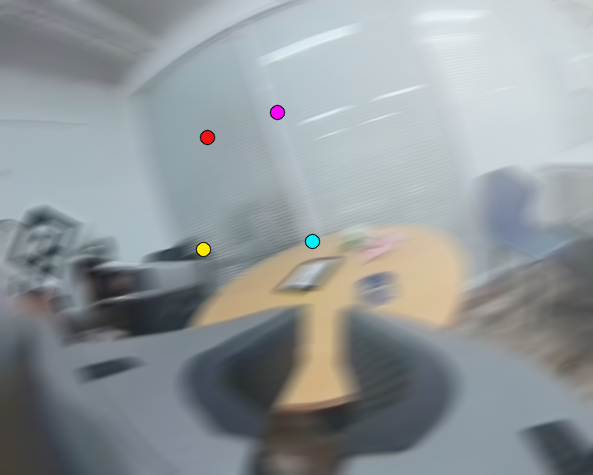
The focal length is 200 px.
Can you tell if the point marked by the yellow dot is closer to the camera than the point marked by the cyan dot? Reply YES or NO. NO.
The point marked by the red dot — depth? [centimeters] The point marked by the red dot sits 122.5 cm from the camera.
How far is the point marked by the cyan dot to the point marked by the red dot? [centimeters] The segment joining the point marked by the cyan dot and the point marked by the red dot has a length of 102.3 cm.
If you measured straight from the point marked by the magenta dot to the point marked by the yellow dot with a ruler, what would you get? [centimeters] Between the point marked by the magenta dot and the point marked by the yellow dot, the distance is 113.3 cm.
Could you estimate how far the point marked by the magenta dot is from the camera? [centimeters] The point marked by the magenta dot lies at roughly 107.0 cm from the camera.
